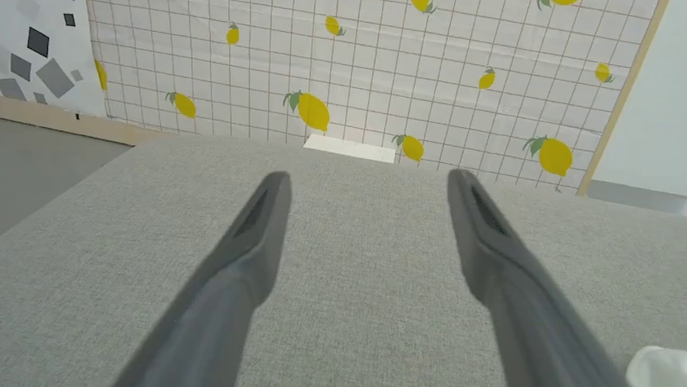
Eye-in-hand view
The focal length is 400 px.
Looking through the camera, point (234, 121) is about 1.027 metres away.
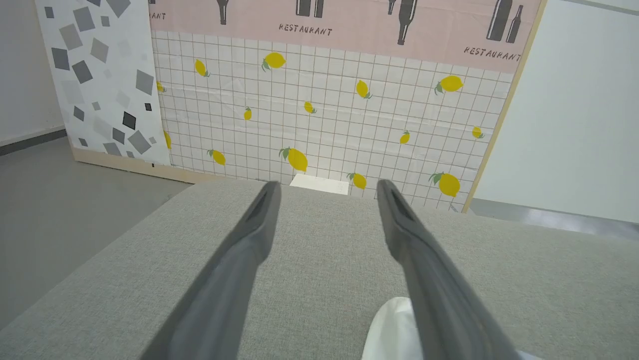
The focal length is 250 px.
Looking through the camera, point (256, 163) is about 1.015 metres away.
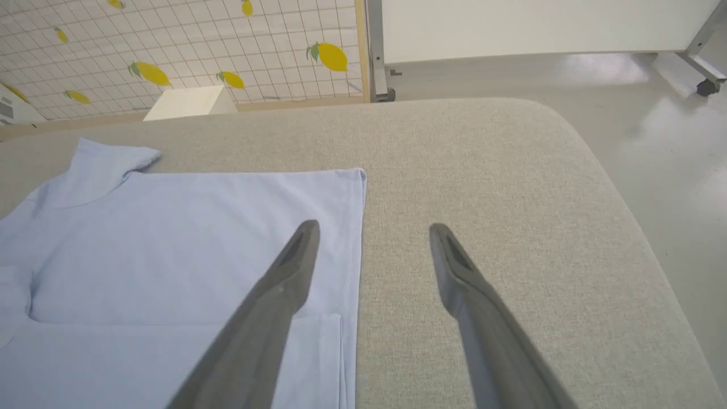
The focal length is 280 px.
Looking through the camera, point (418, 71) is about 1.121 metres away.
